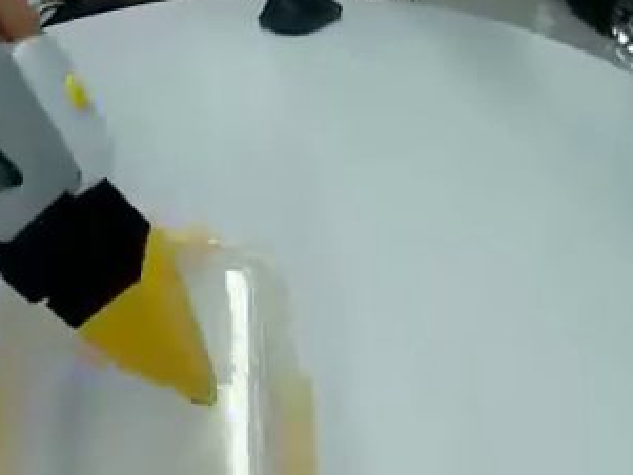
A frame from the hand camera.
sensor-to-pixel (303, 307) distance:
0.240 metres
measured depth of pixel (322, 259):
0.261 metres
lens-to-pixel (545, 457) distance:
0.208 metres
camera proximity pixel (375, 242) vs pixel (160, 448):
Pixel (160, 448)
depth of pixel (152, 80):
0.365 metres
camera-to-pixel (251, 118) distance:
0.336 metres
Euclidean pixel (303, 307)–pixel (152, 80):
0.257 metres
